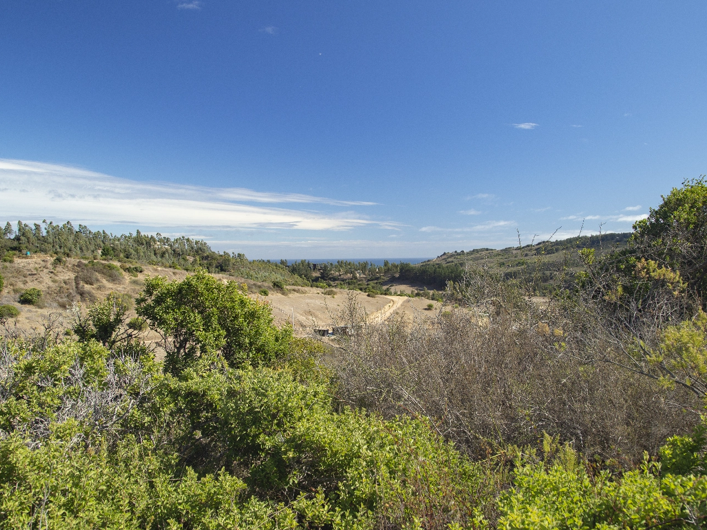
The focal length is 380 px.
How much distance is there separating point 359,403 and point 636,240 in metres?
8.96

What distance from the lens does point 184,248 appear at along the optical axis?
49.9 meters

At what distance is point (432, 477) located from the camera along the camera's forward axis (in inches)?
126

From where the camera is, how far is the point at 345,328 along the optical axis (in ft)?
28.4

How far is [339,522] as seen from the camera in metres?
3.00

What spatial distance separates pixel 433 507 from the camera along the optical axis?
9.77 ft

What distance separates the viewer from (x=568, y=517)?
2076mm

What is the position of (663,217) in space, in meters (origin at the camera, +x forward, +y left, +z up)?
(10.29, -8.66, 1.30)

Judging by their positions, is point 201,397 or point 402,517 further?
point 201,397

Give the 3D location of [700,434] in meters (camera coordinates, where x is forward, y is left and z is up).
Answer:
(2.54, -2.36, -1.16)

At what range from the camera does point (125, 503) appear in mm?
3269

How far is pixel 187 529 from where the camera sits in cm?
342

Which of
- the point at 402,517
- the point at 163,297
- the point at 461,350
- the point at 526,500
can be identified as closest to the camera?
the point at 526,500

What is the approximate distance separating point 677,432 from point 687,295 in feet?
14.0

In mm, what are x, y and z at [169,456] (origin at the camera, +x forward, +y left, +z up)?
(4366, 2066, -2157)

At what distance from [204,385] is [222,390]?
26 centimetres

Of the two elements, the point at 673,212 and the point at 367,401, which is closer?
the point at 367,401

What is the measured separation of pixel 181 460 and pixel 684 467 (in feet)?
16.6

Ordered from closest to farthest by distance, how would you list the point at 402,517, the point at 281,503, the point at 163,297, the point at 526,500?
the point at 526,500
the point at 402,517
the point at 281,503
the point at 163,297

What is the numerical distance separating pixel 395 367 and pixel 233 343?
3413 millimetres

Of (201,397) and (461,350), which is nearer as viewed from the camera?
(201,397)

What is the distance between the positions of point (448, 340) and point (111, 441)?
17.3 feet

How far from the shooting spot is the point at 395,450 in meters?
3.61
